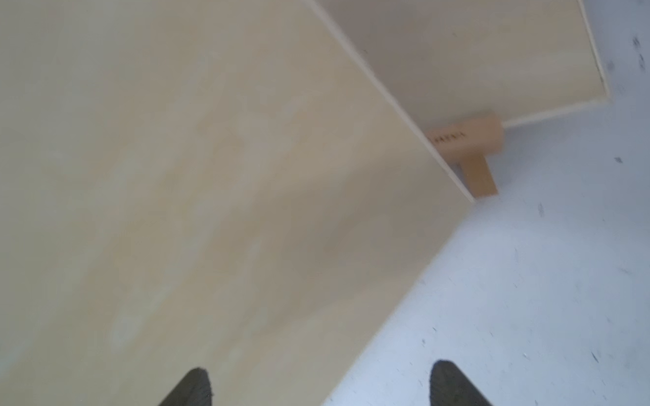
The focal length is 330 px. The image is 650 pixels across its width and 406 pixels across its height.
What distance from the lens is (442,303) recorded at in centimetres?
28.4

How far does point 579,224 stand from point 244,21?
288mm

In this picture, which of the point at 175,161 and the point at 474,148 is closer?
the point at 175,161

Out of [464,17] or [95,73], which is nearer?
[95,73]

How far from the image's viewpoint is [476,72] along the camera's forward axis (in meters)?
0.307

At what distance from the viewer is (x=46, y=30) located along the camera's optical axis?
0.065 meters

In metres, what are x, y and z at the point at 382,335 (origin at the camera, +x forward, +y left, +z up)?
(0.292, -0.048, -0.106)

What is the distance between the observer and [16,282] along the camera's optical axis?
0.305 ft

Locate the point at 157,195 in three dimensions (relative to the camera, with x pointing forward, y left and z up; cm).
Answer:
(11.0, 5.9, 0.2)

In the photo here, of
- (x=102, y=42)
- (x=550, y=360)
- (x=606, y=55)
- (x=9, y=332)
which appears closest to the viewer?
(x=102, y=42)

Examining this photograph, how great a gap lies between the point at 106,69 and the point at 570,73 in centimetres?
32.7

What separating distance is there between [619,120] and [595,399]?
0.637 ft

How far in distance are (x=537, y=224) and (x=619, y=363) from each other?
0.315 feet

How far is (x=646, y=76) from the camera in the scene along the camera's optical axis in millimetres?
285

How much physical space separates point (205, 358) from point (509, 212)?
0.838ft

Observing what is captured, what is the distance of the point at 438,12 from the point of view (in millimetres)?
318

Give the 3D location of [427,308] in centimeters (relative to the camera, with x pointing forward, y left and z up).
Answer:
(28.7, -8.3, -8.2)

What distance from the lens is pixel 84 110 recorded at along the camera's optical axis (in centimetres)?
7.7

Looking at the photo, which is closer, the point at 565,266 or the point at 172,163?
the point at 172,163

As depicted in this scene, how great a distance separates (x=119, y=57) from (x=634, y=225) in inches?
13.10

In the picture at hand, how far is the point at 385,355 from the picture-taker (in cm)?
28.7

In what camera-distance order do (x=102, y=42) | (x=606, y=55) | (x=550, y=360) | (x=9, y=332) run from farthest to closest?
(x=606, y=55) → (x=550, y=360) → (x=9, y=332) → (x=102, y=42)

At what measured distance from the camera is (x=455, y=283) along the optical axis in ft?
0.937
